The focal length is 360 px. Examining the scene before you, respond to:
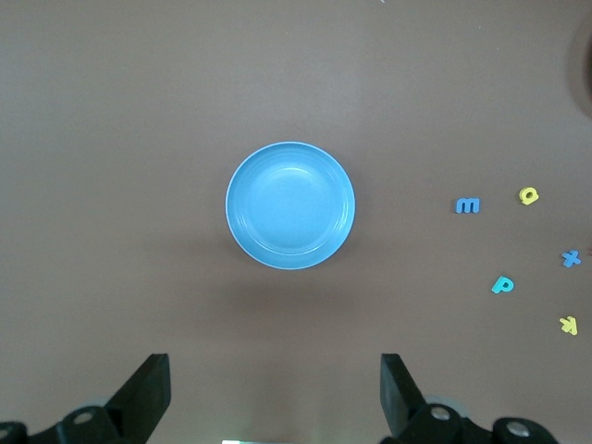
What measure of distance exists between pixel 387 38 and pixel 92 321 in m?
0.652

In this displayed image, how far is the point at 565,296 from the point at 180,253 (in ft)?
2.146

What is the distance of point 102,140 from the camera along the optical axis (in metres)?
0.545

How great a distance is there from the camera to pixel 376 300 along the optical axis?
0.602 m

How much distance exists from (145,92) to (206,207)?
193 millimetres

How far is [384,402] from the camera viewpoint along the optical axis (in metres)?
0.146

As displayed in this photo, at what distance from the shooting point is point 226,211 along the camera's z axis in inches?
21.32

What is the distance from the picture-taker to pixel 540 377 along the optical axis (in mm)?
637

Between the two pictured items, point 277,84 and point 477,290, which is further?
point 477,290

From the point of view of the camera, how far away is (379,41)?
1.725 feet

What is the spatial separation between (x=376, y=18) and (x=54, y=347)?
0.742 m

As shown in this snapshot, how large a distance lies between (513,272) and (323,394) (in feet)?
1.276

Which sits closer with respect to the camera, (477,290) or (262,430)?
(477,290)

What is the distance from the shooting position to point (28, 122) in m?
0.537

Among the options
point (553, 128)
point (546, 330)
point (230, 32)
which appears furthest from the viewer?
point (546, 330)

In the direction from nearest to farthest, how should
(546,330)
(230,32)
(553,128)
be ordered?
(230,32) < (553,128) < (546,330)

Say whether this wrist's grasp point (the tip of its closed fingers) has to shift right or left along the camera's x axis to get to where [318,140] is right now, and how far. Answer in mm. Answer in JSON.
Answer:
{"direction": "right", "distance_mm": 41}

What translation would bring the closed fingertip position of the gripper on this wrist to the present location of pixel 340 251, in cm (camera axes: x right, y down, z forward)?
(7.9, -2.1, 42.1)

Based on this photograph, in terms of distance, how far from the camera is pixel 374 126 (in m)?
0.549

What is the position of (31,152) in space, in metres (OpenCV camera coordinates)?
(-0.410, -0.114, 0.545)

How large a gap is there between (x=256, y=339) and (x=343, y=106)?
40.6 centimetres

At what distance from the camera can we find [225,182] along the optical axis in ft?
1.839

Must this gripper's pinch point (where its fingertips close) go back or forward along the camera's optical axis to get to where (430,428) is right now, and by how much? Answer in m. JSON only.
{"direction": "back", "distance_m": 0.066}

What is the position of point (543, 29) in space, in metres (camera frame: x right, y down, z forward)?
(0.363, -0.292, 0.528)

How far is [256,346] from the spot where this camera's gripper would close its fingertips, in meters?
0.475

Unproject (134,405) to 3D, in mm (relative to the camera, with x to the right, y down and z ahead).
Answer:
(-54, 59, 117)

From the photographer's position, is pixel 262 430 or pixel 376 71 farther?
pixel 262 430
